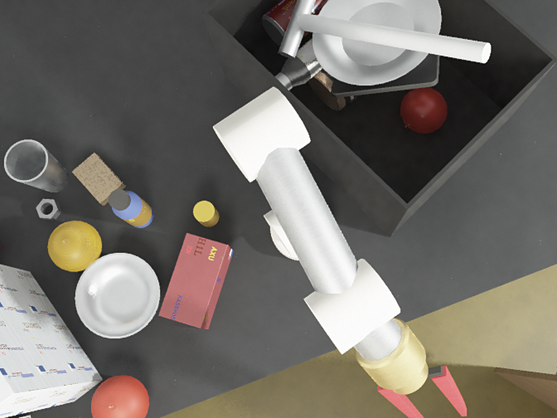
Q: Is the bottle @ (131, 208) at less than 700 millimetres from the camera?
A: nope
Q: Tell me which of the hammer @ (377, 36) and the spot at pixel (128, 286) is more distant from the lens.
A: the spot at pixel (128, 286)
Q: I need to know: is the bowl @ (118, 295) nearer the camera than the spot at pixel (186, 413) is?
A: yep
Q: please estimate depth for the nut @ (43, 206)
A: 1089 millimetres
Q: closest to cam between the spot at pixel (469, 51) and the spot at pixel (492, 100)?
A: the spot at pixel (469, 51)
